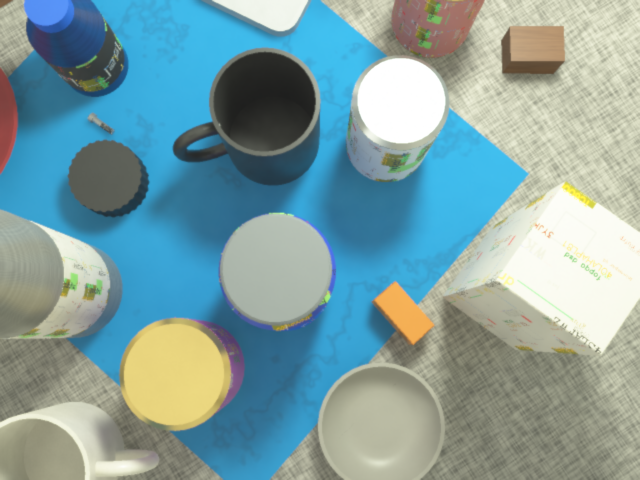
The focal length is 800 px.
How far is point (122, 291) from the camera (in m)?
0.64
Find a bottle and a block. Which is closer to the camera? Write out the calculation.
Bottle: at (77, 44), depth ≈ 56.8 cm
Block: at (532, 49), depth ≈ 63.7 cm
Compare the depths: 56.8 < 63.7
Closer to the camera: bottle
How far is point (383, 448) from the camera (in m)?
0.62
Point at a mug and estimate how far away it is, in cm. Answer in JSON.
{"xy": [58, 450], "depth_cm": 62.4}
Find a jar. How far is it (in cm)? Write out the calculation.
Position in the image: (277, 272)
Edge pixels: (219, 272), (335, 272)
Span in the image = 335 - 219 = 116 px
Actual span ≈ 7.4 cm
Distance from the camera = focal length * actual span / span in the image = 800 * 7.4 / 116 = 51.0 cm
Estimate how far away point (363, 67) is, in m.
0.67
